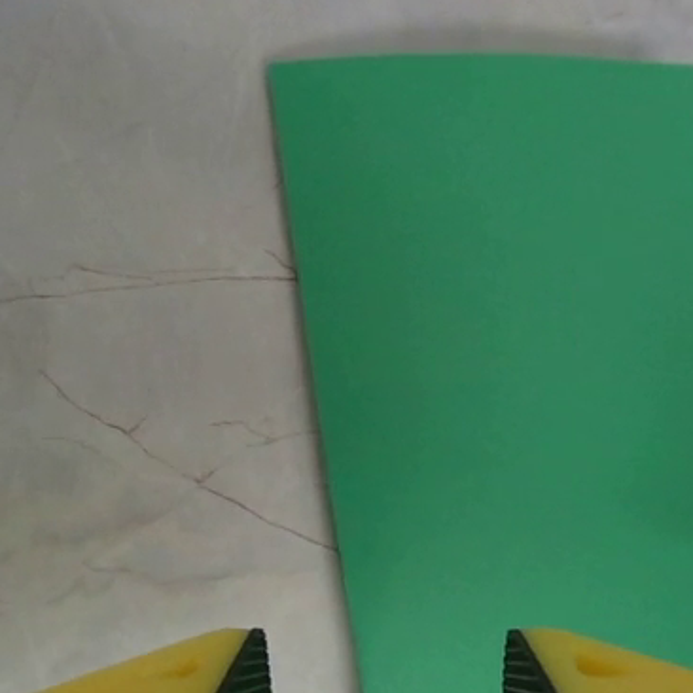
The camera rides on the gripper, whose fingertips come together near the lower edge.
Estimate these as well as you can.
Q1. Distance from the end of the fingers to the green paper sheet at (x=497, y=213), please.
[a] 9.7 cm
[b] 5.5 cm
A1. a

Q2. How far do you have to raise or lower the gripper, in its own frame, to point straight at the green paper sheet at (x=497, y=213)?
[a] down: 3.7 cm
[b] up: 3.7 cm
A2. b

